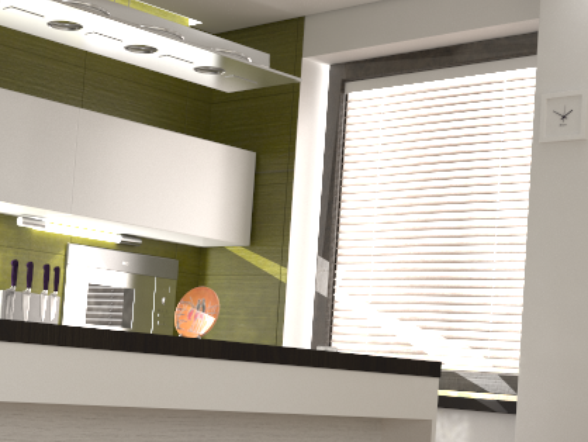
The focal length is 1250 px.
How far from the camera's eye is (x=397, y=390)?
4.07 metres

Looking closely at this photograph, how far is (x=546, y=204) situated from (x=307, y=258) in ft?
4.44

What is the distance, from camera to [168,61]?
3.86m

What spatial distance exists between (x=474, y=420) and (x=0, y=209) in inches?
80.3

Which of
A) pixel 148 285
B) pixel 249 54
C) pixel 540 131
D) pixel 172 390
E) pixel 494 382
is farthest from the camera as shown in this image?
pixel 148 285

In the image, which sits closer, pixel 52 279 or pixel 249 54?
pixel 249 54

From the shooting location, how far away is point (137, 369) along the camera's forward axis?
3219 millimetres

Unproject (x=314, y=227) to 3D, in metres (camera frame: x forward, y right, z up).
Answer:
(5.74, 0.09, -0.03)

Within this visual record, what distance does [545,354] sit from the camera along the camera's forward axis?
4587mm

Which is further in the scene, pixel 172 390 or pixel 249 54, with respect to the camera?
pixel 249 54

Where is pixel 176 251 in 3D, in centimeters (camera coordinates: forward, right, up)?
(585, -55, -14)

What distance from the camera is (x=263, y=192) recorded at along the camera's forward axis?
18.9 ft

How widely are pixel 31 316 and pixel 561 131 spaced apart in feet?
7.14

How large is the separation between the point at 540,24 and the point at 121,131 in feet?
5.58

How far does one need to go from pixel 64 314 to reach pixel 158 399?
2.13 m

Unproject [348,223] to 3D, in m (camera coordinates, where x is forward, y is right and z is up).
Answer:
(5.66, 0.24, -0.01)

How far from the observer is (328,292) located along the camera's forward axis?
5.63 metres

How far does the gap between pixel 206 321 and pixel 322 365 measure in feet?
1.56

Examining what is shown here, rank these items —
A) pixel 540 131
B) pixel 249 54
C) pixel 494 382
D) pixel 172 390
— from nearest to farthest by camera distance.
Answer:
pixel 172 390, pixel 249 54, pixel 540 131, pixel 494 382

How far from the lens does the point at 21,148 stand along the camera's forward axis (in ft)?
15.7

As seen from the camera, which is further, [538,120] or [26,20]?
[538,120]

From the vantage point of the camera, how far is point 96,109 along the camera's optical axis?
550 cm

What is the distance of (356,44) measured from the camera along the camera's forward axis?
552 cm
